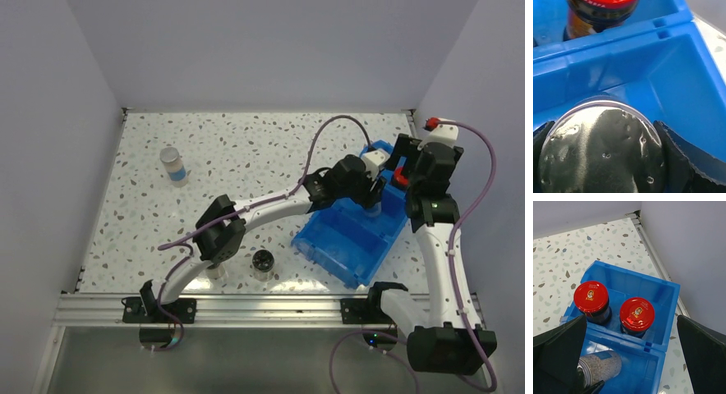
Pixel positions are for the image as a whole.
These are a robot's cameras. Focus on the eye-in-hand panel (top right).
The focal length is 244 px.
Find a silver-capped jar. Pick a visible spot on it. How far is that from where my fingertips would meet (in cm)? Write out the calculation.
Where the fingertips would meet: at (606, 124), depth ≈ 14.8 cm
Silver-capped jar: at (600, 176), depth ≈ 10.6 cm
Forward = object depth − fingertip depth = 10.6 − 14.8 = -4.2 cm
Right of the fingertips ≈ 0.0 cm
Down from the fingertips ≈ 1.6 cm
Total distance = √(forward² + right² + down²) = √((-4.2)² + 0.0² + 1.6²) = 4.5 cm
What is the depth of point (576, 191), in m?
0.10
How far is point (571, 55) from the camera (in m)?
0.19
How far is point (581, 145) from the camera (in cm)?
10.6
